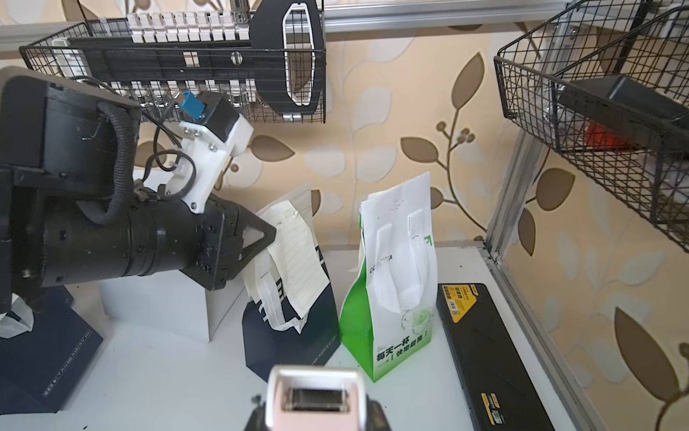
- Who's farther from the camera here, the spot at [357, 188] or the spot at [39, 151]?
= spot at [357, 188]
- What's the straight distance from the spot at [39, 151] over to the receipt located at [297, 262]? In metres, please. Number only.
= 0.305
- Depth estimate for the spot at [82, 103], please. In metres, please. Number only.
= 0.179
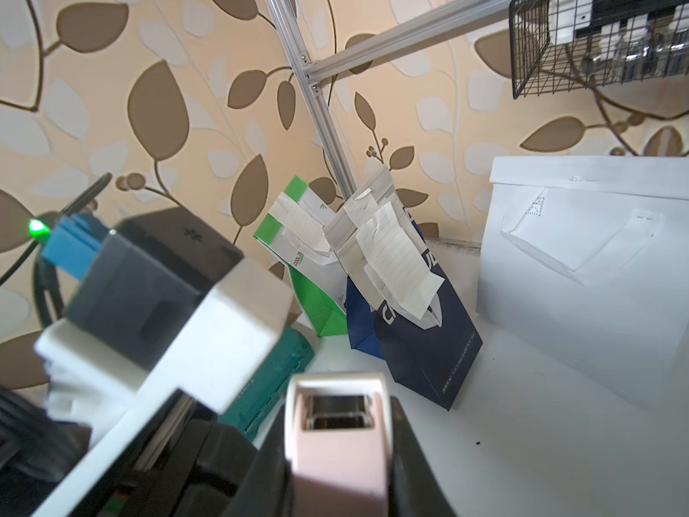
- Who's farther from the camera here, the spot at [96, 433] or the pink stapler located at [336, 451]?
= spot at [96, 433]
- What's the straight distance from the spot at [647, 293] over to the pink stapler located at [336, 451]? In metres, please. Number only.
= 0.408
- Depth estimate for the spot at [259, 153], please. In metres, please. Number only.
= 0.634
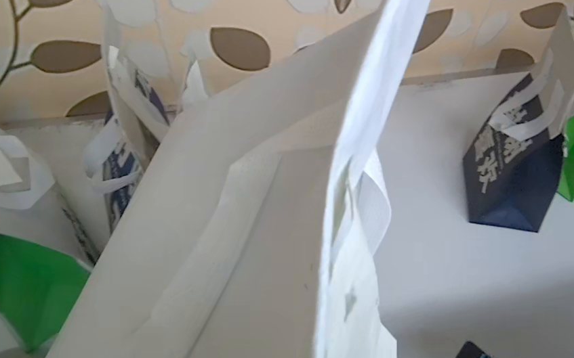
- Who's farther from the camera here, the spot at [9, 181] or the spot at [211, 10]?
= spot at [211, 10]
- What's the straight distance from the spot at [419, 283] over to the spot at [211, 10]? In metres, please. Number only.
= 0.468
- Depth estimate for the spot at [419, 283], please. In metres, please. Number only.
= 0.583
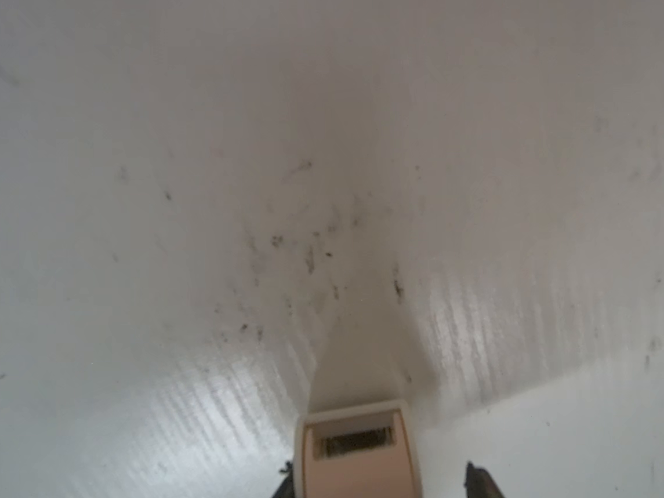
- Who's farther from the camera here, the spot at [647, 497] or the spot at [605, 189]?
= spot at [647, 497]
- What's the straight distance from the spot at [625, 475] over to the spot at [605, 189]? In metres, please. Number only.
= 0.094
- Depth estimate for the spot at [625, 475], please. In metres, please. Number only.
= 0.118
